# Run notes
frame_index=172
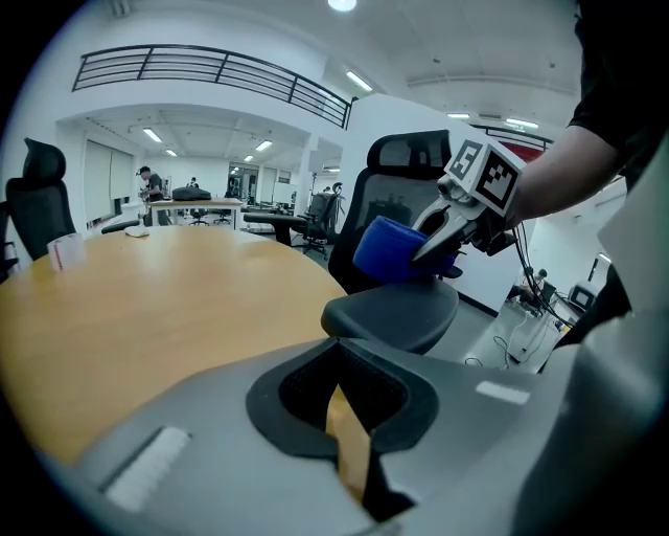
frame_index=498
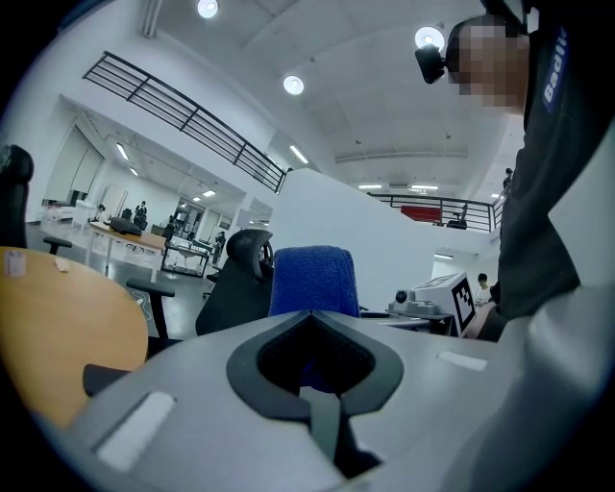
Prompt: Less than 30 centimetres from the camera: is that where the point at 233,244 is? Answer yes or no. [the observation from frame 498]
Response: no

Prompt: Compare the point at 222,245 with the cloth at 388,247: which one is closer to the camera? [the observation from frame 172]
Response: the cloth at 388,247

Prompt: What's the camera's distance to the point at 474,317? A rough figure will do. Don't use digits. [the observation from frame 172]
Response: one hundred eighty-one centimetres

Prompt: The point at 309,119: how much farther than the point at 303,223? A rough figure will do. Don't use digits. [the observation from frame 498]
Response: one hundred five centimetres

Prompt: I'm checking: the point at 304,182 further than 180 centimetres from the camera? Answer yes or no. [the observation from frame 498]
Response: yes

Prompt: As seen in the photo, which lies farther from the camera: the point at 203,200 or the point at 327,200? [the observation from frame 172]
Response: the point at 327,200

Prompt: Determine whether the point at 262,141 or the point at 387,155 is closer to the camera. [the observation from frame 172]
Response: the point at 387,155

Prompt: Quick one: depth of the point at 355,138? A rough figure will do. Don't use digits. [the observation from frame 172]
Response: three hundred nineteen centimetres

